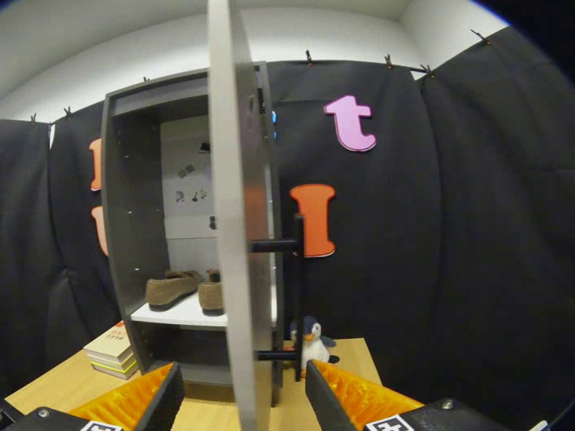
Compute the depth of the cabinet at (131, 220) in camera coordinates.
Options: 0.810m | 0.572m
0.572m

Compute the depth of the white shelf at (176, 316) in camera coordinates.
Options: 0.761m | 0.515m | 0.237m | 0.349m
0.515m

Compute the depth of pixel (62, 360) in camera coordinates.
Options: 1.414m | 0.749m
0.749m

